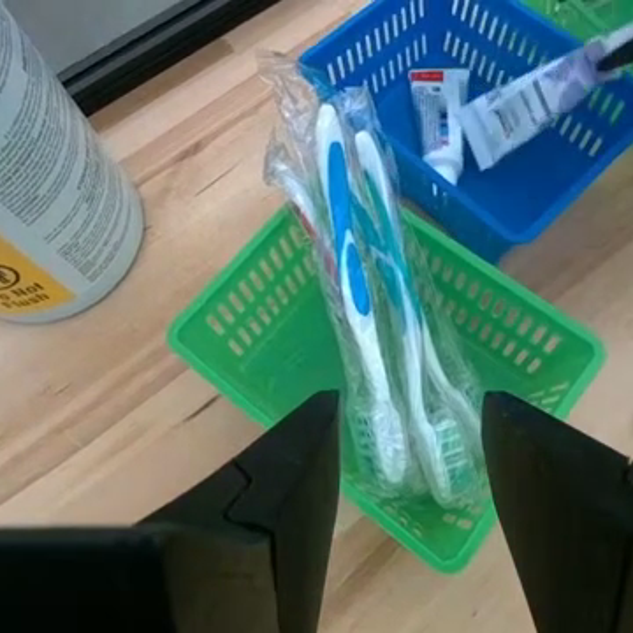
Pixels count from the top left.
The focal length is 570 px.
What translation, sideways and vertical only, points the jaws at the toothbrush located at (x=380, y=431)?
(A) left by 0.3 cm and down by 6.7 cm
(B) left by 0.3 cm and up by 6.7 cm
=> A
How much approach distance remains between the fingertips and the toothbrush located at (x=380, y=431)?
(A) 10.9 cm
(B) 7.0 cm
=> A
Please say distance from gripper finger tip until the white toothpaste tube located at (x=438, y=87).
(A) 60.9 cm
(B) 28.2 cm
=> B
